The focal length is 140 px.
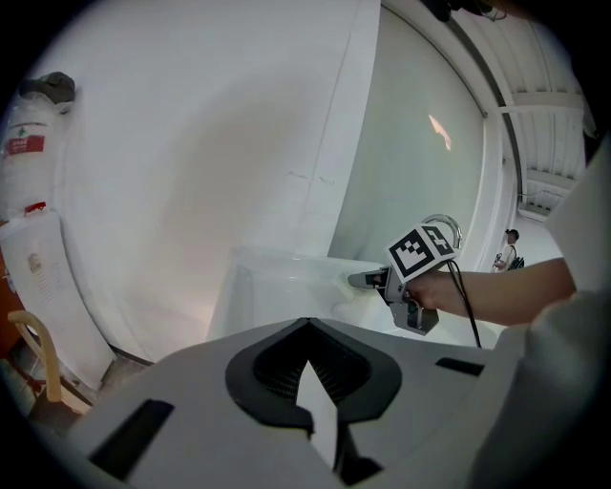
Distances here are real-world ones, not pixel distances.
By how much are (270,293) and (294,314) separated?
6.9 cm

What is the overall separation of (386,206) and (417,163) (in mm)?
300

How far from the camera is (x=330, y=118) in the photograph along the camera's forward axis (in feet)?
0.906

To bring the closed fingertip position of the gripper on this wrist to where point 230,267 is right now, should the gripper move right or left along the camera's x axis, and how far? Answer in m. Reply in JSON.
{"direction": "left", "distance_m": 0.176}

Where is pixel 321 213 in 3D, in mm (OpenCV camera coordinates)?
(36, -77, 355)

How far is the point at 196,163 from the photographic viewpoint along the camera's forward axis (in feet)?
0.805

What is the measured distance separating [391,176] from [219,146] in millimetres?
635

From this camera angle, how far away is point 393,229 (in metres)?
0.632

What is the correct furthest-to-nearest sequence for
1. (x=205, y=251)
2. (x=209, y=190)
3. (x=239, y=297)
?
(x=205, y=251) > (x=209, y=190) > (x=239, y=297)

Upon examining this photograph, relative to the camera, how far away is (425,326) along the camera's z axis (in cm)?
17.2

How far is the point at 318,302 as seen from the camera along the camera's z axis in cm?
30.4

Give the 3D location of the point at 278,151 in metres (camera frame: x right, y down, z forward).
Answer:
(-0.062, -0.203, 0.281)

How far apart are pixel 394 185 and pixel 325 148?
1.422 ft

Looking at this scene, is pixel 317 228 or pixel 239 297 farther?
pixel 317 228

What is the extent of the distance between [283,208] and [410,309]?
32.4 cm

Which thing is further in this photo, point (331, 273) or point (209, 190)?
point (331, 273)

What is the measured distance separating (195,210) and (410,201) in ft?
2.761

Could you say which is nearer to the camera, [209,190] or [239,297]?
[239,297]

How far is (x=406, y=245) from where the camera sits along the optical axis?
19.3 cm

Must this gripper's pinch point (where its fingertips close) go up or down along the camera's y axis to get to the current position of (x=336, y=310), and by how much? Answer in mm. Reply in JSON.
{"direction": "down", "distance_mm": 93}

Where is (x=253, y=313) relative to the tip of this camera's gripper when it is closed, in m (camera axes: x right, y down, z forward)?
(-0.098, 0.065, 0.113)

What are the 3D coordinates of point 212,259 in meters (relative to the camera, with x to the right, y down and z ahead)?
(-0.239, 0.039, 0.327)

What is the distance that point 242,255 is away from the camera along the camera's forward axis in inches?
12.82

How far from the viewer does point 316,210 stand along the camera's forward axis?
1.145 feet

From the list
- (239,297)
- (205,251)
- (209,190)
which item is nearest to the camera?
(239,297)

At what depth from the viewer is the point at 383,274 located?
231 millimetres

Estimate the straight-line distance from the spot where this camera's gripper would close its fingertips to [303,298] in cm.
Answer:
20.4
